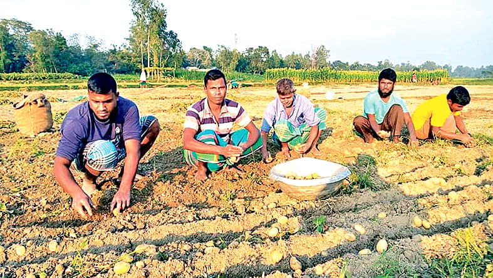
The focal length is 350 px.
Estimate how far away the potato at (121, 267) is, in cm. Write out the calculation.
Endpoints: (113, 267), (130, 267)
Real size ≈ 8.5 cm
Apparent size = 130 − 113 = 17 px
Depth = focal length × real size ÷ apparent size = 350 × 8.5 ÷ 17 = 175.0 cm
